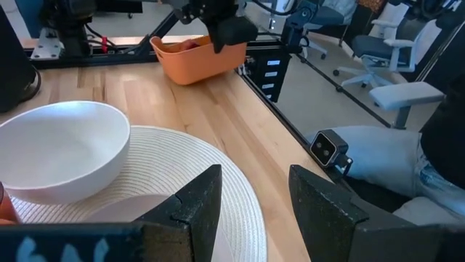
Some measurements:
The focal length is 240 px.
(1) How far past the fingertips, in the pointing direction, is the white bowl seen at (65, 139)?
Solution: The white bowl seen at (65, 139): 8.5 inches.
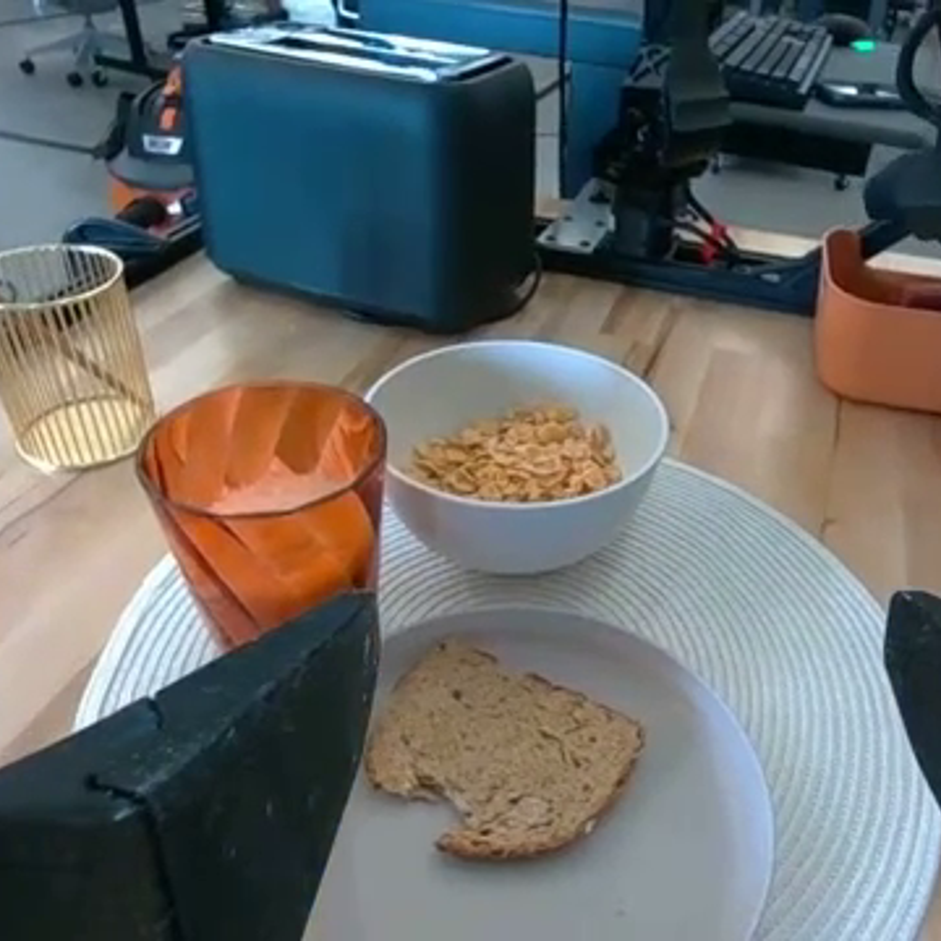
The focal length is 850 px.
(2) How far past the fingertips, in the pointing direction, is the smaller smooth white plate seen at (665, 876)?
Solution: The smaller smooth white plate seen at (665, 876): 5.4 inches.
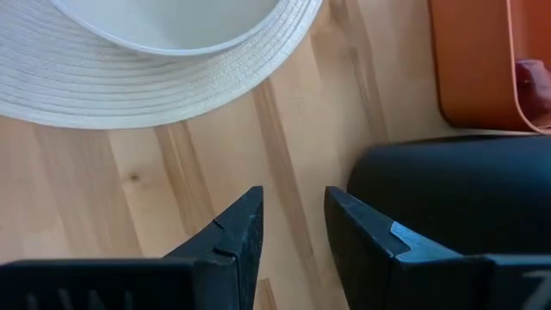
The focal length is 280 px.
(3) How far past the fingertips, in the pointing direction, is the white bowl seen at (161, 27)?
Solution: The white bowl seen at (161, 27): 5.4 inches.
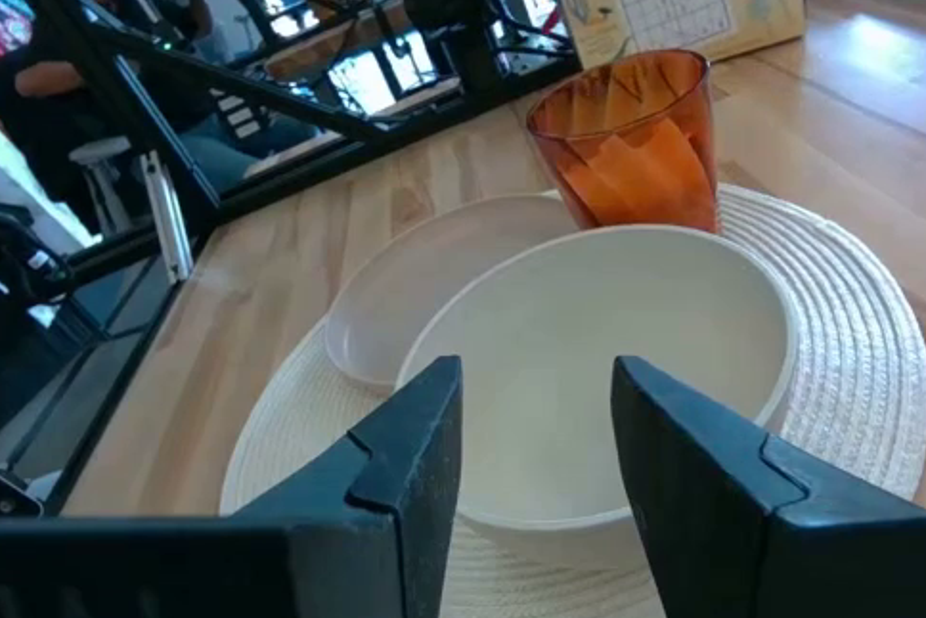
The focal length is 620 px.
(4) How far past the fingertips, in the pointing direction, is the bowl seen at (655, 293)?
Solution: The bowl seen at (655, 293): 6.5 inches.
